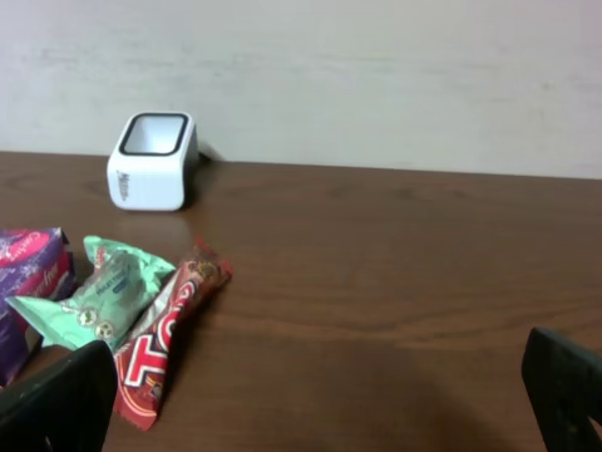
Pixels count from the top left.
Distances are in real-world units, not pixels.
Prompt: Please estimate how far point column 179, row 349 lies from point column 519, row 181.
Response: 510 millimeters

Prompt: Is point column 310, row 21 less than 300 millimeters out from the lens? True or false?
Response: false

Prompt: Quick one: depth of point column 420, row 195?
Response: 532 millimeters

